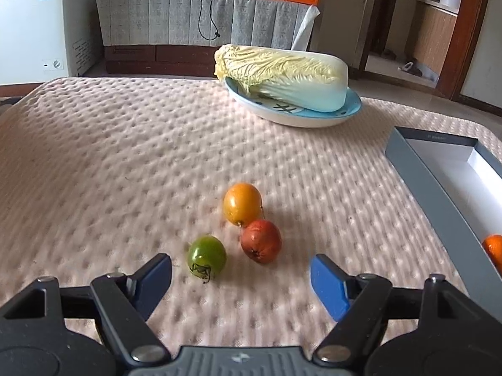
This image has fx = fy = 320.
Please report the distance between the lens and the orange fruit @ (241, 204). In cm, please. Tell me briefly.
From where the picture was taken, the orange fruit @ (241, 204) is about 24.8 cm away.
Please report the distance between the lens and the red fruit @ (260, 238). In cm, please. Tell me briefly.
From where the picture was taken, the red fruit @ (260, 238) is about 22.2 cm away.
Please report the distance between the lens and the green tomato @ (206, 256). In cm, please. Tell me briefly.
From where the picture was taken, the green tomato @ (206, 256) is about 20.9 cm away.
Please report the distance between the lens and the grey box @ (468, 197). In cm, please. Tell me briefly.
From where the picture was taken, the grey box @ (468, 197) is about 32.6 cm away.
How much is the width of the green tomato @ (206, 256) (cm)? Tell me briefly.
The estimated width of the green tomato @ (206, 256) is 2.9 cm.
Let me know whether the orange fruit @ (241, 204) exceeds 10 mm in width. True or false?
True
